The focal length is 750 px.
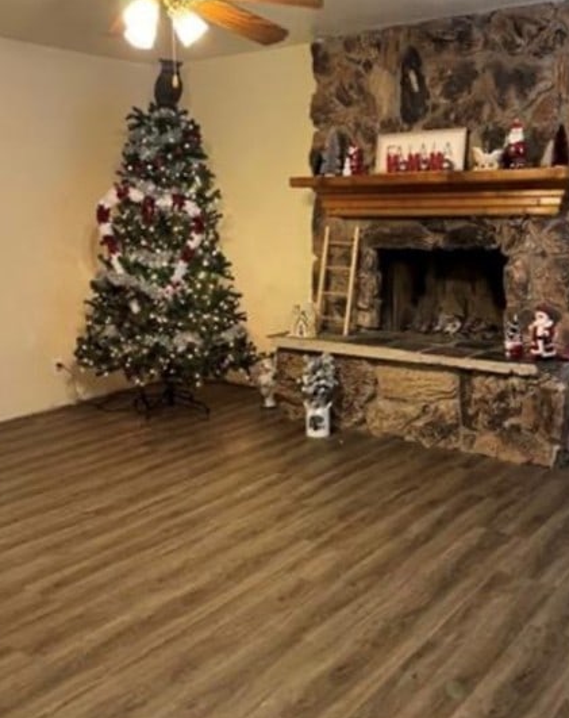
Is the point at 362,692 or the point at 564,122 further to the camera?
the point at 564,122

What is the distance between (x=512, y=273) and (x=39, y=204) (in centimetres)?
313

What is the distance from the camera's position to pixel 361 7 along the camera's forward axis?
4.09 metres

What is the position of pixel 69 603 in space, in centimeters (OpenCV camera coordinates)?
(-74, 84, 267)

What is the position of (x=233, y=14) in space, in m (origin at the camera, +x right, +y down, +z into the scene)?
(-0.21, -1.41, 3.02)

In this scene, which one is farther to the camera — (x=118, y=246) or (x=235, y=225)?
(x=235, y=225)

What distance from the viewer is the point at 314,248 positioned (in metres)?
5.25

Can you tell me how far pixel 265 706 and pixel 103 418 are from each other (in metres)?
3.15

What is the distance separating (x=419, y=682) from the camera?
2.22 meters

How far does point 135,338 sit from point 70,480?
1.20 m

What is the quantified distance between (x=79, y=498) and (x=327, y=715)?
191 cm

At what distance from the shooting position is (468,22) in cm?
431

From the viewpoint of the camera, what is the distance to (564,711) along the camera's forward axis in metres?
2.08

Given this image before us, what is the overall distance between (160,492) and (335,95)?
286 cm

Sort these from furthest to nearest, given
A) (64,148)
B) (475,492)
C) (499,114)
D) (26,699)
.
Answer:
(64,148)
(499,114)
(475,492)
(26,699)

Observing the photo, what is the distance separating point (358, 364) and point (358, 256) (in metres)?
0.83

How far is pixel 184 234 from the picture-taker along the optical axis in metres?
4.83

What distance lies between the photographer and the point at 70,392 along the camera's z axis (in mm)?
5424

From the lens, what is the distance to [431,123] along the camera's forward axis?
15.0 ft

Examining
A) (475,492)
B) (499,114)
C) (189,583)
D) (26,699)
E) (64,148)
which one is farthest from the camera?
(64,148)

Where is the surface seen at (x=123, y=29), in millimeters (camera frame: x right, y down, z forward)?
(-674, -1382, 3107)

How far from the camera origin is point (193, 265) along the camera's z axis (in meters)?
4.87
